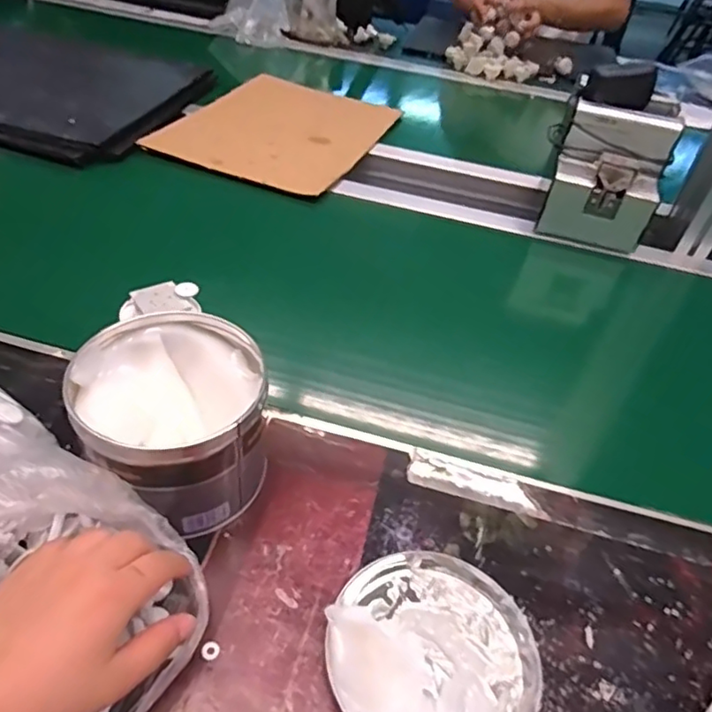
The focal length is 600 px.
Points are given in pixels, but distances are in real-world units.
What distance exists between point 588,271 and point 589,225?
2.78 inches

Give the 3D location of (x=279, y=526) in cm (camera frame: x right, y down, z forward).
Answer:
(-5.5, 12.2, 42.2)

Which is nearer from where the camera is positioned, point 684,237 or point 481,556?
point 481,556

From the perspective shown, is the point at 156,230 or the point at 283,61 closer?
the point at 156,230

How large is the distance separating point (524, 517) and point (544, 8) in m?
1.373

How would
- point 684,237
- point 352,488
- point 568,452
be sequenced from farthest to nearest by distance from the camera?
1. point 568,452
2. point 684,237
3. point 352,488

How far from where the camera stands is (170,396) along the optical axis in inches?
16.89

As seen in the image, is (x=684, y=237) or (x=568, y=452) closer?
(x=684, y=237)

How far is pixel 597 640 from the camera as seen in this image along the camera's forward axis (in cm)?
39.1

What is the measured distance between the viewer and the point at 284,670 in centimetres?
35.3

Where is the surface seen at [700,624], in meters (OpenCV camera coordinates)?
(0.233, 0.183, 0.410)

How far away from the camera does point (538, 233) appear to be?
79.5 centimetres

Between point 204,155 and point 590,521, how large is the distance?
26.94 inches

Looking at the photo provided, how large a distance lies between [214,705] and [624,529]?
0.319 metres

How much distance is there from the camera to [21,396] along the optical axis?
47.7 centimetres

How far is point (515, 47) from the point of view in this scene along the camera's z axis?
1.369 meters

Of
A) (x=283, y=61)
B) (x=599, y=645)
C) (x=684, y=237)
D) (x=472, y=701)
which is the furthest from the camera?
(x=283, y=61)

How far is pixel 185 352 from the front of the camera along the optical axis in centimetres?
43.9

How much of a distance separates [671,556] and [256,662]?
0.309 meters

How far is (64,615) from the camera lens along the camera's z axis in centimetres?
27.6

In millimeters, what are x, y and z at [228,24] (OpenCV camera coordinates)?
(-268, -692, 1255)

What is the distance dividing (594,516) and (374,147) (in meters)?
0.666

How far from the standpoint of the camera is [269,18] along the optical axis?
1.226 metres
